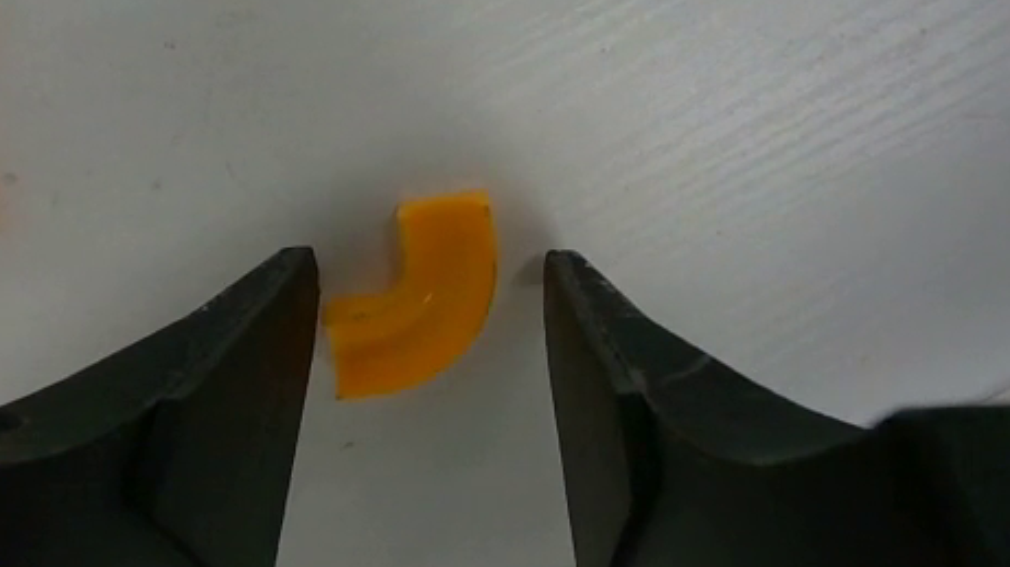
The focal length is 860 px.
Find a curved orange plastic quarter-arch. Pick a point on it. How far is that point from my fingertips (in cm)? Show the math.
Where the fingertips would meet: at (441, 268), depth ~ 14.9 cm
Curved orange plastic quarter-arch: at (395, 338), depth ~ 15.4 cm
Ahead = object depth - fingertip depth = 15.4 - 14.9 = 0.5 cm
Right of the fingertips ~ -0.8 cm
Down from the fingertips ~ 1.3 cm
Total distance = sqrt(ahead**2 + right**2 + down**2) = sqrt(0.5**2 + (-0.8)**2 + 1.3**2) = 1.6 cm
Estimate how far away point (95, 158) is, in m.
0.15
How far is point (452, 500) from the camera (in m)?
0.16
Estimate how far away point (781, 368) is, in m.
0.16
